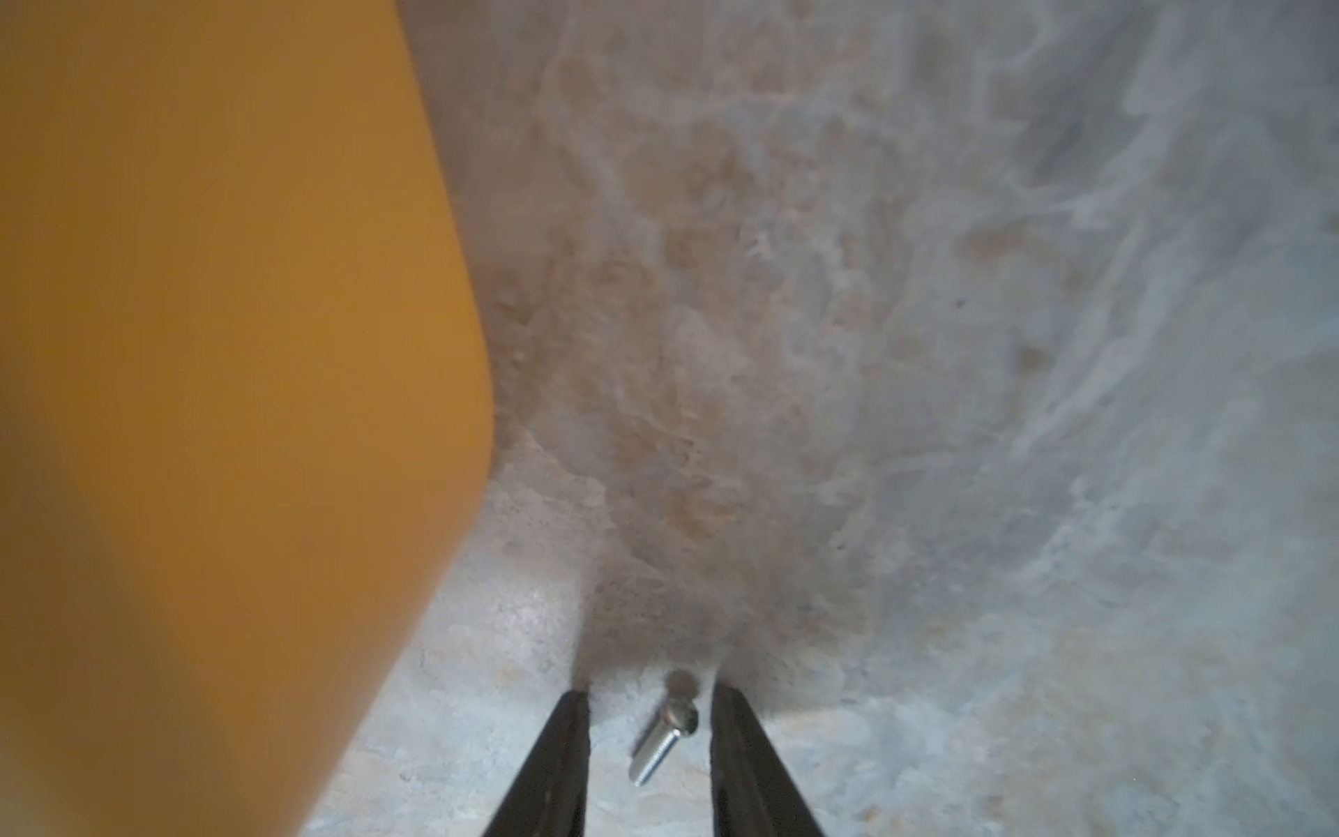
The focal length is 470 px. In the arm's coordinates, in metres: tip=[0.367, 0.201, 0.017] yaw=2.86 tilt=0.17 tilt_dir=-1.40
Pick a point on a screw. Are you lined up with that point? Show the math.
Screw: pixel (676, 722)
Where the gripper would land: (653, 705)
Error right in the picture ≈ 0.005 m
Error up in the picture ≈ -0.004 m
Picture right, in the arm's axes = (cos(yaw), sin(yaw)) = (cos(2.86), sin(2.86)) = (-0.961, 0.278)
Picture up, in the arm's axes = (-sin(yaw), cos(yaw)) = (-0.278, -0.961)
Move = error right × picture right + error up × picture up = 0.005 × (-0.961, 0.278) + (-0.004) × (-0.278, -0.961) = (-0.004, 0.005) m
Goal = tip + move = (0.367, 0.201) + (-0.004, 0.005) = (0.363, 0.206) m
Length of the move = √((-0.004)² + 0.005²) = 0.006 m
Lined up (within 0.02 m)? 0.006 < 0.02, so yes
